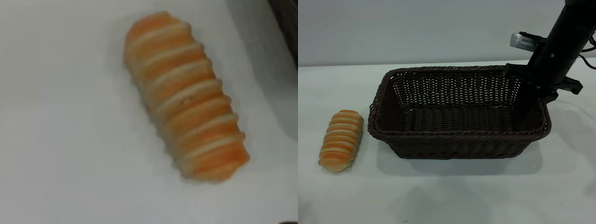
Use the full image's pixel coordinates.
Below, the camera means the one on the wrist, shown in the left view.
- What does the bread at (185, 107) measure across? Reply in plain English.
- It measures about 6.6 cm.
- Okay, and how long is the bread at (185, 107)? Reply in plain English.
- I'd put the bread at (185, 107) at 14.9 cm.
